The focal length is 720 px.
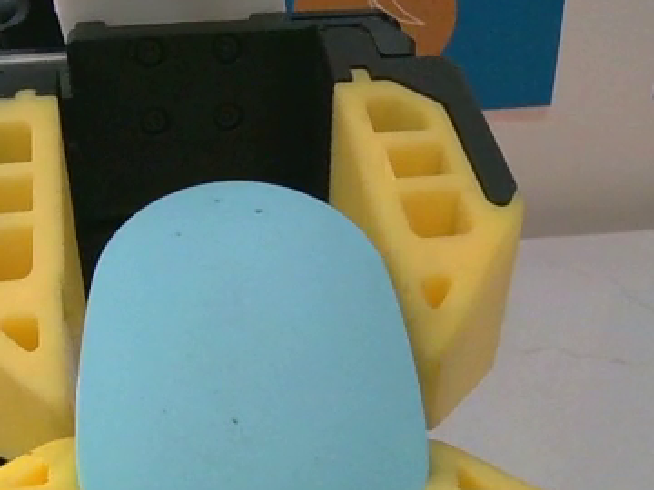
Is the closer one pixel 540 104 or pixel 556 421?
pixel 556 421

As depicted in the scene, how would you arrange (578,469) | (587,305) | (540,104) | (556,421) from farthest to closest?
1. (540,104)
2. (587,305)
3. (556,421)
4. (578,469)

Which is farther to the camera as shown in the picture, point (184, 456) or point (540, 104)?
point (540, 104)

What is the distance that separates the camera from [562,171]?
2.697ft

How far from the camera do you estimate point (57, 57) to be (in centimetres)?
14.1

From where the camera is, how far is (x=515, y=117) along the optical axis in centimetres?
78.3

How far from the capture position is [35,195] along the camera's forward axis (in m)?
0.106

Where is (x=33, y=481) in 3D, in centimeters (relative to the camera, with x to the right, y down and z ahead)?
(-3.3, 2.7, 7.8)

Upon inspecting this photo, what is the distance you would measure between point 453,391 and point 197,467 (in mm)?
47

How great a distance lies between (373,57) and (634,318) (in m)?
0.604

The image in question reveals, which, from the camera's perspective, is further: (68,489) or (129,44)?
(129,44)

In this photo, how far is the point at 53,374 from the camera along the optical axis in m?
0.089

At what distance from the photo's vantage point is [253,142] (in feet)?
0.518

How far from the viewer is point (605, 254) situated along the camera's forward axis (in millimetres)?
768

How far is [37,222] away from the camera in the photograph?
0.103 m

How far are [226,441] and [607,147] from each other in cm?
81.2

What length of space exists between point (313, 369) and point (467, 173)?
2.14 inches

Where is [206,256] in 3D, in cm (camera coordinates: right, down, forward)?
(-1.6, 0.1, 9.1)

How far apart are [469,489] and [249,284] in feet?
0.113

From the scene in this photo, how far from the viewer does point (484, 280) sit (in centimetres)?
10.8

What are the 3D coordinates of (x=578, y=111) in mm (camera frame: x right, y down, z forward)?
(265, -142, 786)

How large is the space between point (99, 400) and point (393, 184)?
0.062 metres

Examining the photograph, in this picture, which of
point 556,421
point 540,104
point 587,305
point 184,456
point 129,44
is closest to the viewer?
point 184,456
